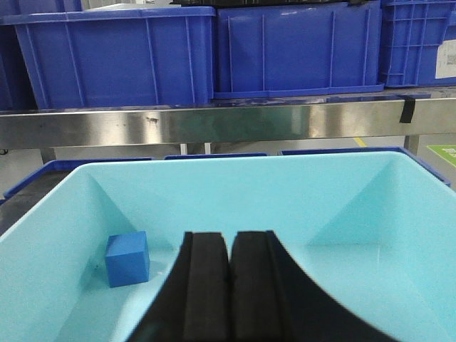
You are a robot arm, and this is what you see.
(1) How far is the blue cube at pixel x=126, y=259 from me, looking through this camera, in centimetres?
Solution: 31.7 cm or so.
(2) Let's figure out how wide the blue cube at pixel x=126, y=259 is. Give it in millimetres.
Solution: Roughly 37 mm.
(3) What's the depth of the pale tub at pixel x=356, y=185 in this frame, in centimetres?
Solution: About 35.0 cm from the camera.
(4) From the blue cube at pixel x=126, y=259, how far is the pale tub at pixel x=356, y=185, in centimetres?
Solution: Somewhere around 23.0 cm.
